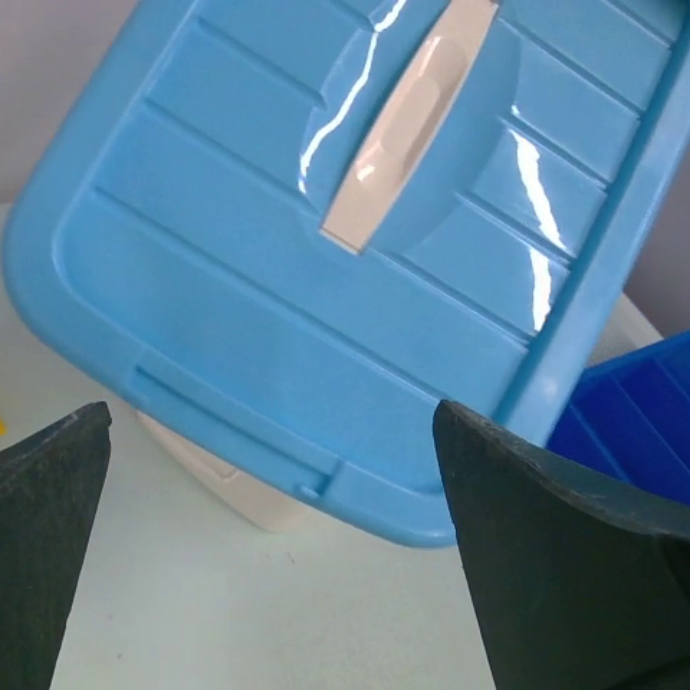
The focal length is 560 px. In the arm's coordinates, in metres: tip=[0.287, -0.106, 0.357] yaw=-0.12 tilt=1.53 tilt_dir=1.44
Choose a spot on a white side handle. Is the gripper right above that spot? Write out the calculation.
White side handle: pixel (408, 122)
Where the gripper would land: (173, 647)
Gap right in the image: about 0.058 m
Gap up in the image: about 0.146 m
Image right, in the arm's axes = (cos(yaw), sin(yaw)) = (cos(-0.12), sin(-0.12)) = (0.993, -0.120)
Image up, in the arm's axes = (-sin(yaw), cos(yaw)) = (0.120, 0.993)
Move = gap right * image right + gap up * image up = 0.058 * (0.993, -0.120) + 0.146 * (0.120, 0.993) = (0.075, 0.138) m
Goal = tip + move = (0.287, -0.106) + (0.075, 0.138) = (0.362, 0.032) m
Distance to move = sqrt(0.075^2 + 0.138^2) = 0.157 m
Lined up (within 0.02 m)? 0.157 >= 0.02, so no
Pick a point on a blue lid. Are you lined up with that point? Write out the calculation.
Blue lid: pixel (173, 262)
Where the gripper would land: (173, 647)
Gap right in the image: about -0.033 m
Gap up in the image: about 0.088 m
Image right, in the arm's axes = (cos(yaw), sin(yaw)) = (cos(-0.12), sin(-0.12)) = (0.993, -0.120)
Image up, in the arm's axes = (-sin(yaw), cos(yaw)) = (0.120, 0.993)
Move = gap right * image right + gap up * image up = -0.033 * (0.993, -0.120) + 0.088 * (0.120, 0.993) = (-0.022, 0.091) m
Goal = tip + move = (0.287, -0.106) + (-0.022, 0.091) = (0.265, -0.015) m
Distance to move = sqrt((-0.022)^2 + 0.091^2) = 0.094 m
Lined up (within 0.02 m)? 0.094 >= 0.02, so no
